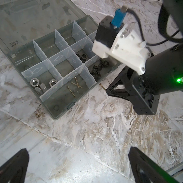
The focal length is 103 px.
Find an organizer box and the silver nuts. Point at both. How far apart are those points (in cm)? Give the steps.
Organizer box: pixel (62, 113), depth ~ 26.3 cm
Silver nuts: pixel (43, 86), depth ~ 27.7 cm
Offset across the image ~ 8.3 cm
Depth offset = 27.7 - 26.3 = 1.4 cm
Straight-line distance = sqrt(offset across the image**2 + depth offset**2) = sqrt(8.3**2 + 1.4**2) = 8.4 cm
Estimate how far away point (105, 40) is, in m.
0.158
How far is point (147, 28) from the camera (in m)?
0.499
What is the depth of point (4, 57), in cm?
29.7
